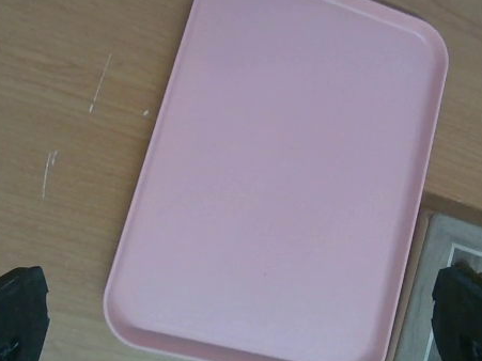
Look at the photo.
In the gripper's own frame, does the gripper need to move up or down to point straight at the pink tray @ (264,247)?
down
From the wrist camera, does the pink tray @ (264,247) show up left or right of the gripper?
right
